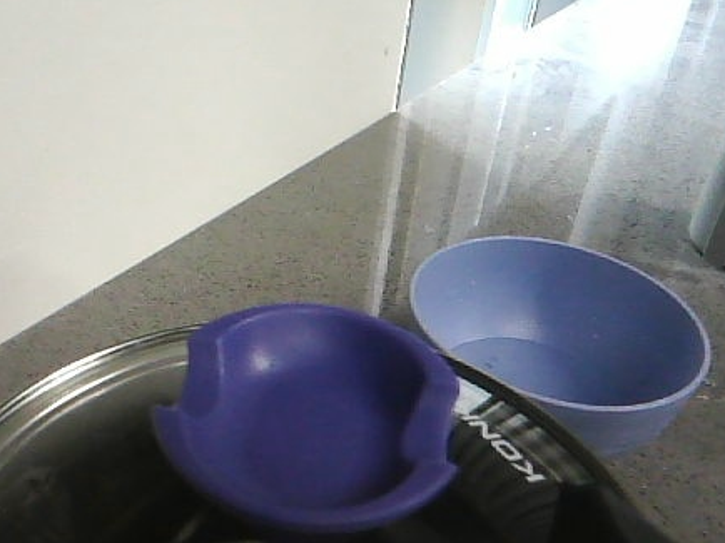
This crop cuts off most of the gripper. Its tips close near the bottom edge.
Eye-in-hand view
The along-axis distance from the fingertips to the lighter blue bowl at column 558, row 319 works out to 34.7cm.
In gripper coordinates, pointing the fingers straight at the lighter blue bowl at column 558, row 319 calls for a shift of 14.6cm to the right and 10.8cm down.
